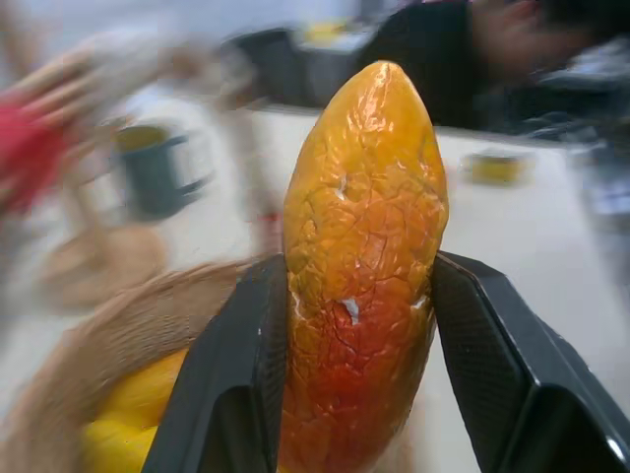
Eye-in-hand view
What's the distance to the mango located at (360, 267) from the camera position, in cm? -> about 8.1 cm
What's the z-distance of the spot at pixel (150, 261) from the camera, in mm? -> about 411 mm
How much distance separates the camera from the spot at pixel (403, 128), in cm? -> about 8.8 cm
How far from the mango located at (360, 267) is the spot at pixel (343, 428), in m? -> about 0.035 m
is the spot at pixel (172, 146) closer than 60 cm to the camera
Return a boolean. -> true
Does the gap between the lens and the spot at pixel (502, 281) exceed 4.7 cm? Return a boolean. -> true
